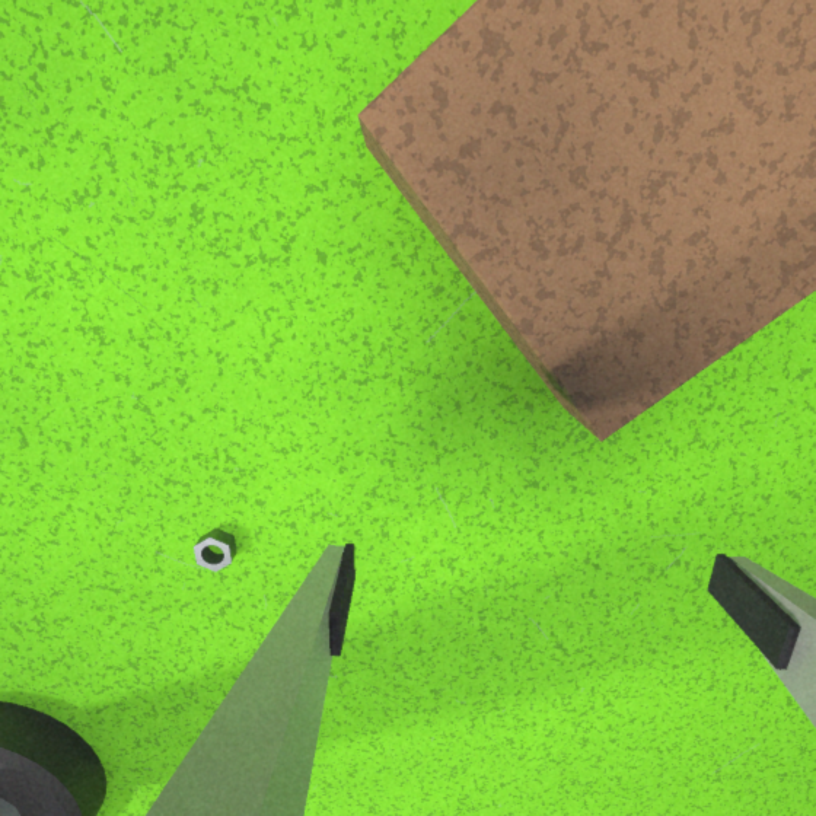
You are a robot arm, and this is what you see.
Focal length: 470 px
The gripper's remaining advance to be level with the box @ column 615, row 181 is 4.1 centimetres.
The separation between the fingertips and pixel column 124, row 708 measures 20.8 centimetres.
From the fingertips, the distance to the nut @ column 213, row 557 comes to 13.1 centimetres.
